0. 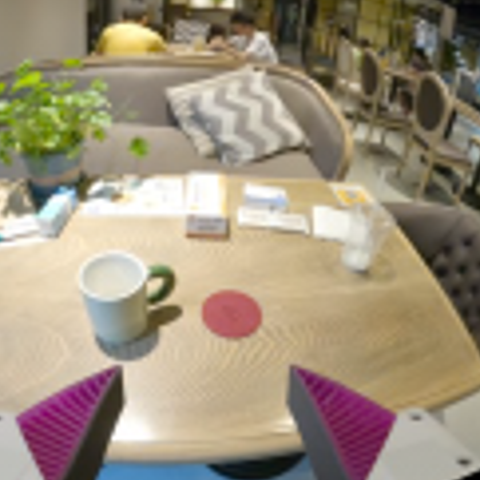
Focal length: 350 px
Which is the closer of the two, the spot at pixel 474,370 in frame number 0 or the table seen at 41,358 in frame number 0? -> The table seen at 41,358 in frame number 0.
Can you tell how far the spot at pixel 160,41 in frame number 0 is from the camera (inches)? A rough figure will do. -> Approx. 82 inches.
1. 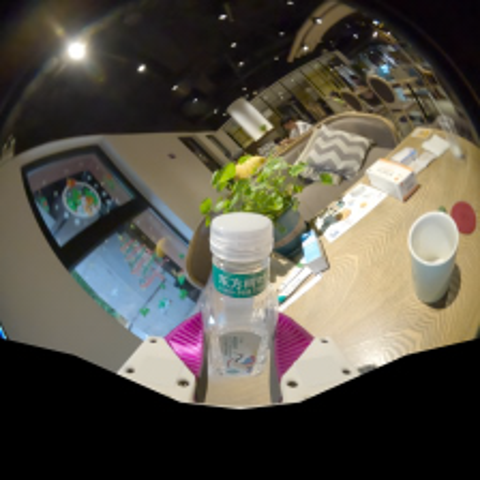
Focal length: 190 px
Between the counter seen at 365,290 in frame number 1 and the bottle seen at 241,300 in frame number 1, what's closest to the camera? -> The bottle.
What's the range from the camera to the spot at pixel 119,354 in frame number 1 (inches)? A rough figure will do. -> Approx. 22 inches.
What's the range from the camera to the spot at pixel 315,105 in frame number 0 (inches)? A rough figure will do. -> Approx. 57 inches.
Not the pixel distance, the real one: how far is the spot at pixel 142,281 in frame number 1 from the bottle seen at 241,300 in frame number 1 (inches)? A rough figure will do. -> Approx. 50 inches.
